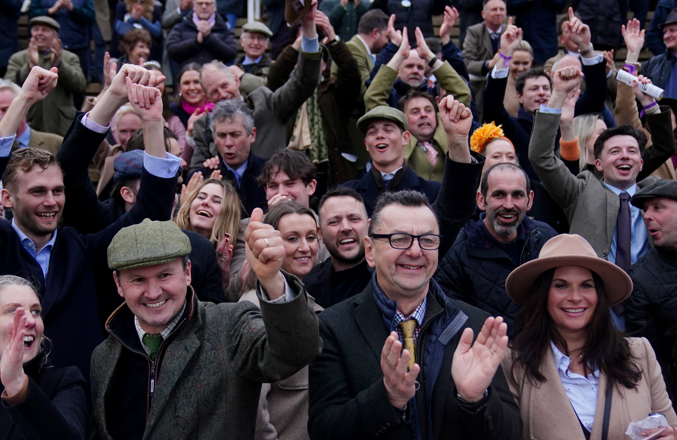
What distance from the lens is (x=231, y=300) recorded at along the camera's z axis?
430cm

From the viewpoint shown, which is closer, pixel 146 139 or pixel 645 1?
pixel 146 139

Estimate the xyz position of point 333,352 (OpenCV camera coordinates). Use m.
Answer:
(-0.02, 0.50, 3.25)

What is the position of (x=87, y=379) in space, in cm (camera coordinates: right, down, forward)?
(-107, 68, 365)

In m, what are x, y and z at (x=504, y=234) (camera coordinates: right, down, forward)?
(0.87, 0.08, 4.57)

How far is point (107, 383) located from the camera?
10.1 feet

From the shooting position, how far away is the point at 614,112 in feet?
23.4

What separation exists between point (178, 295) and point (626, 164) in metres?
3.21

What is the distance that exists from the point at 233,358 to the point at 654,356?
168 centimetres

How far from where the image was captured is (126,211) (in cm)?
481

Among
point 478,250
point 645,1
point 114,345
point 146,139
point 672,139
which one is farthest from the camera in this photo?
point 645,1

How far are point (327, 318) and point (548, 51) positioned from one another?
7.99 m

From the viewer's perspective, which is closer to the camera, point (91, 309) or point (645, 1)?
point (91, 309)

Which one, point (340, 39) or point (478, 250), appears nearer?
point (478, 250)

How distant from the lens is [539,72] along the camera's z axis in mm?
6711

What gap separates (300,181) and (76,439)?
8.35 ft

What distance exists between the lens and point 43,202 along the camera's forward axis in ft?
12.6

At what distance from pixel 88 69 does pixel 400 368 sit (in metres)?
8.36

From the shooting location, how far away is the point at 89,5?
1001cm

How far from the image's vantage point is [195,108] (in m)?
7.20

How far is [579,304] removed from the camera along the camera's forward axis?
350 cm

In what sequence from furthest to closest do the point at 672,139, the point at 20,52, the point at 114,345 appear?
the point at 20,52 → the point at 672,139 → the point at 114,345

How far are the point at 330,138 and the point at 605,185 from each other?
2.31 metres
